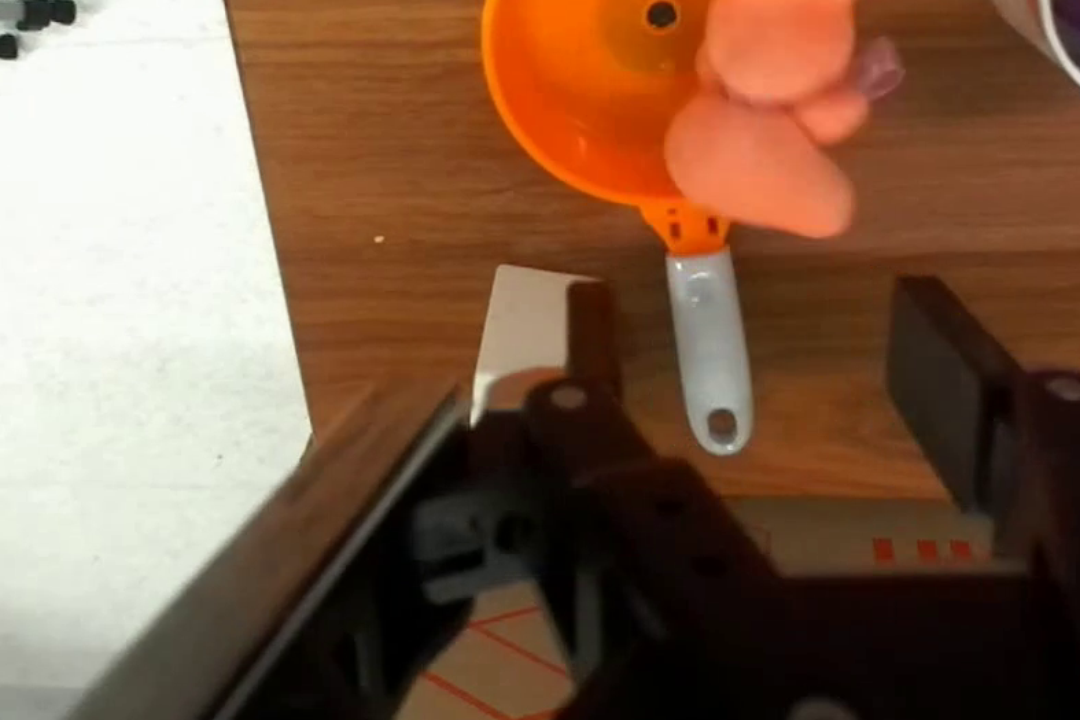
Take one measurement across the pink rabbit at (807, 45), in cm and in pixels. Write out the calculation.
Actual span ~ 4.8 cm
Endpoints: (709, 13), (899, 76)
Apparent span = sqrt((899 - 709)**2 + (76 - 13)**2) = 200 px
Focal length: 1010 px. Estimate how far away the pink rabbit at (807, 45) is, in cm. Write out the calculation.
Distance = focal length * actual span / apparent span = 1010 * 4.8 / 200 = 24.2 cm
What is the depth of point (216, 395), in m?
1.26
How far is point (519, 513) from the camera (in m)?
0.12
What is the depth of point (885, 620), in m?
0.09
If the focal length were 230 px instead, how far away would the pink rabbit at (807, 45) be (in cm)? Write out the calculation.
Distance = focal length * actual span / apparent span = 230 * 4.8 / 200 = 5.5 cm
